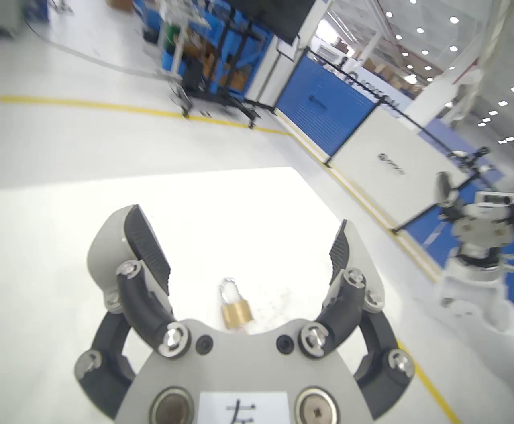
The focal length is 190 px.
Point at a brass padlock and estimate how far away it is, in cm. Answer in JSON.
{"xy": [236, 312], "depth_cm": 29.0}
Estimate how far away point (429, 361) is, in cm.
135.7
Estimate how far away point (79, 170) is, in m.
1.10
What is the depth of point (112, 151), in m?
1.29
